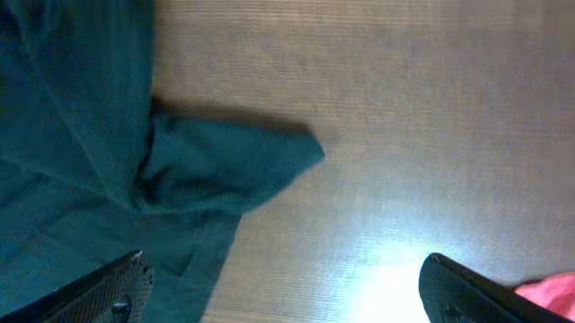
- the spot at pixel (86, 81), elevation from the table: 0.018 meters.
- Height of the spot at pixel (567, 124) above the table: 0.000 meters.
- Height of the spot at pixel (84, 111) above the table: 0.019 meters.
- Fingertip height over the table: 0.141 meters.
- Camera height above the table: 0.229 meters.
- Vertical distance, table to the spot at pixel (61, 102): 0.020 meters.
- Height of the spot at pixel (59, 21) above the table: 0.018 meters.
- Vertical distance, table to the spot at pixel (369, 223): 0.000 meters.
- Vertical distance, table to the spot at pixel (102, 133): 0.018 meters.
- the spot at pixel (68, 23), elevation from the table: 0.019 meters.
